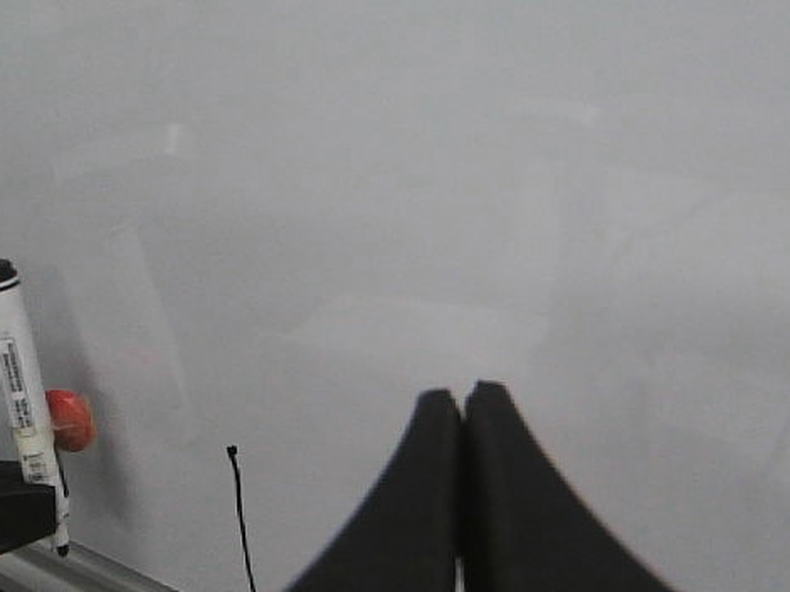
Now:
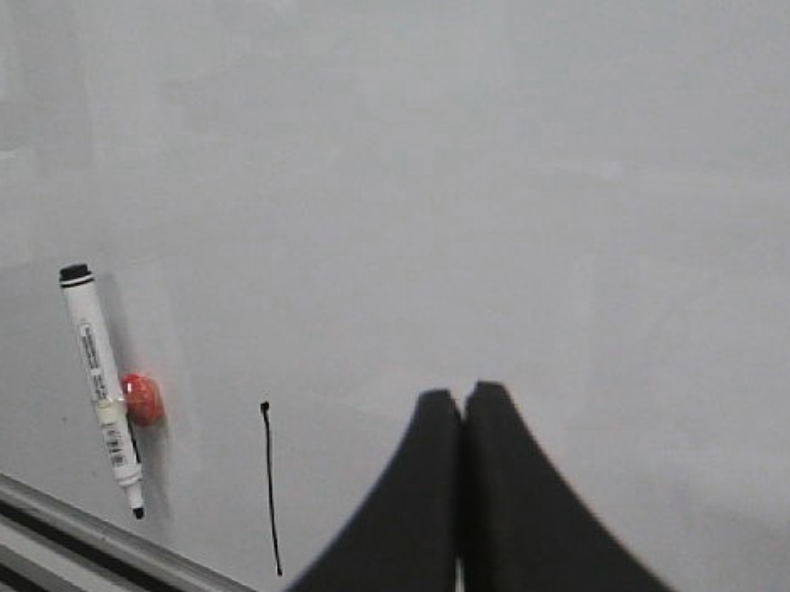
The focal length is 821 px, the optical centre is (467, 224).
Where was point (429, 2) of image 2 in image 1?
[435, 28]
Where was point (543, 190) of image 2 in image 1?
[580, 266]
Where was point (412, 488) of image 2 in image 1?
on the gripper
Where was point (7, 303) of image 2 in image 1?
out of view
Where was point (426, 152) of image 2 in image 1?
[429, 205]
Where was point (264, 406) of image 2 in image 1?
[231, 449]
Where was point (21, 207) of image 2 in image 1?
out of view
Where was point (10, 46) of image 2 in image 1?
out of view
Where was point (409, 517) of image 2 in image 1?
on the gripper
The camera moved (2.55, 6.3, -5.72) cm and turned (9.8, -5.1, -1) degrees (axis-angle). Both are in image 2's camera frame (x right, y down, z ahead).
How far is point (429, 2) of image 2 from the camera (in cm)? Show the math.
Match in image 1: (435, 28)
Lens distortion: small
With the camera's turn undone = (435, 28) rotated by (-9.8, 5.1, 1) degrees = (510, 172)
Parallax in y = 172 - 2 = 170 px
Pixels from centre = 172 - 224 = -52 px
Depth = (focal length * move down - pixels from centre * move ahead) / parallax = (821 * 6.3 - (-52) * (-5.72)) / 170 = (5172.3 - 297.44) / 170 = 4874.86 / 170 = 28.7 cm
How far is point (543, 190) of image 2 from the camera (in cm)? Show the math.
Match in image 1: (580, 266)
Lens distortion: small
With the camera's turn undone = (580, 266) rotated by (-9.8, 5.1, 1) degrees = (657, 414)
Parallax in y = 414 - 190 = 224 px
Pixels from centre = 414 - 224 = 190 px
Depth = (focal length * move down - pixels from centre * move ahead) / parallax = (821 * 6.3 - 190 * (-5.72)) / 224 = (5172.3 - (-1086.8)) / 224 = 6259.1 / 224 = 27.9 cm
